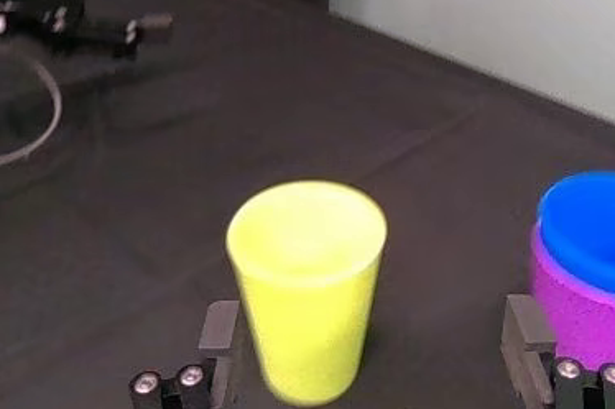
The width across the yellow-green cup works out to 5.4cm.
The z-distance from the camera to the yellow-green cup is 29.6cm.
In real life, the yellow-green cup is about 9.7cm long.
